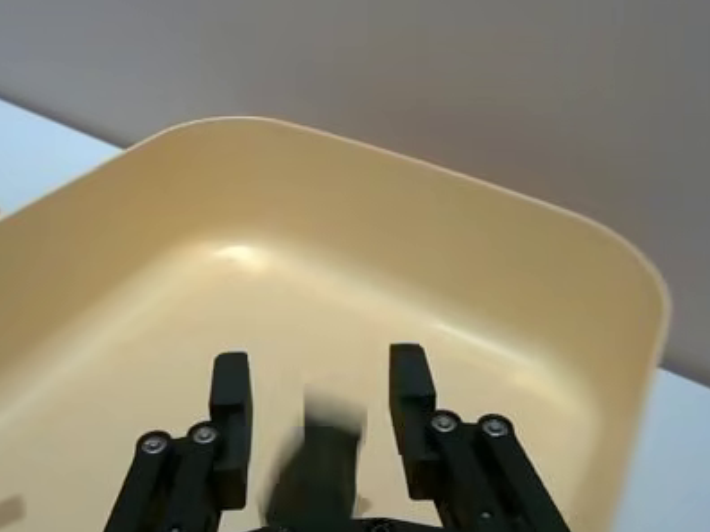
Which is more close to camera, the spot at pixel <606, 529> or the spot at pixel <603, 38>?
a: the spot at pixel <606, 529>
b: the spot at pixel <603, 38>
a
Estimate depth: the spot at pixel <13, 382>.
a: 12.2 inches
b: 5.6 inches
a
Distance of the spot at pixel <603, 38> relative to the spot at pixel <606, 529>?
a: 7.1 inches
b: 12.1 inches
a
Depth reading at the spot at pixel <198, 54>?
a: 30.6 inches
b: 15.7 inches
b
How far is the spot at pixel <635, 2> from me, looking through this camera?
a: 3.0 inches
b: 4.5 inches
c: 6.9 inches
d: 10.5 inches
d
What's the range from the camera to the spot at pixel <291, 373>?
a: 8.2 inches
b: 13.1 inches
b
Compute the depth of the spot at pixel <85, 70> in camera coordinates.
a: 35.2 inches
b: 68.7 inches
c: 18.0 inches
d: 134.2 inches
c
